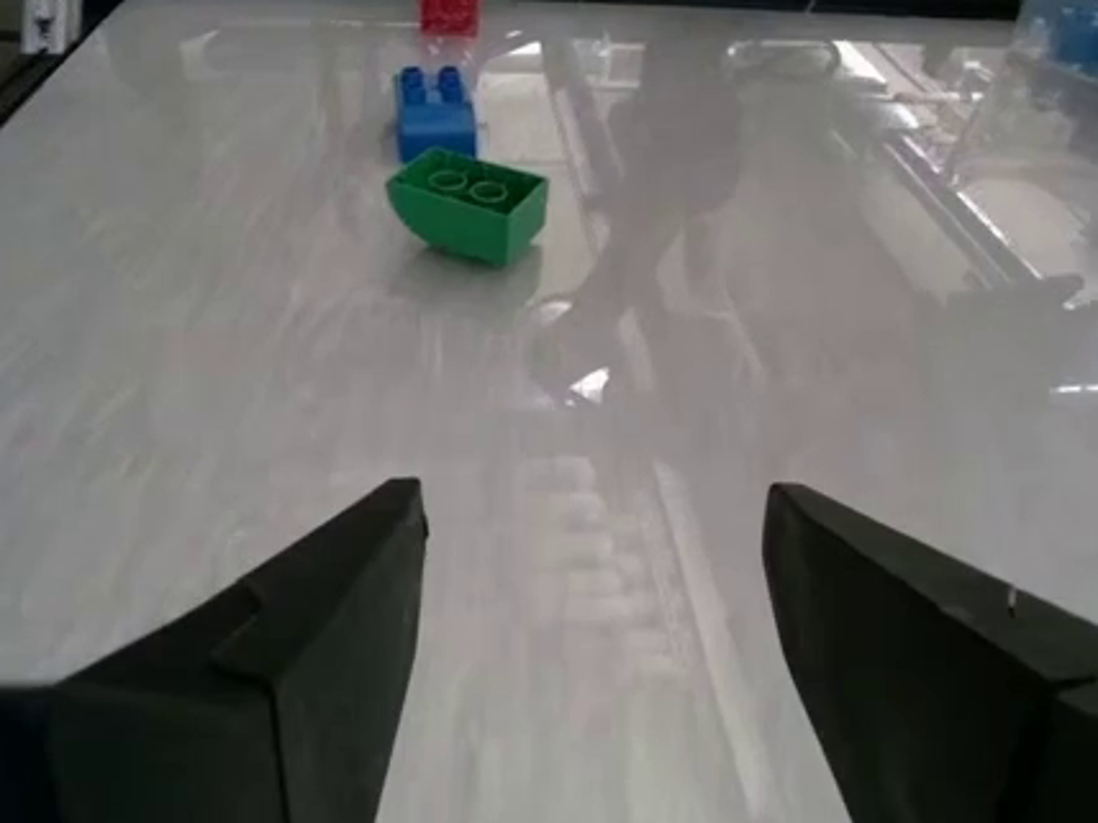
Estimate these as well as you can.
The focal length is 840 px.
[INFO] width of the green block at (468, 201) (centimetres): 3.4
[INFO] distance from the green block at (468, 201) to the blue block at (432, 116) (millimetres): 79
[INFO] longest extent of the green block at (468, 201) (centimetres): 5.4
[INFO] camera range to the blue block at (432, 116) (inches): 13.5
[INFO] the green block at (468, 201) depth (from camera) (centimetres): 28.2
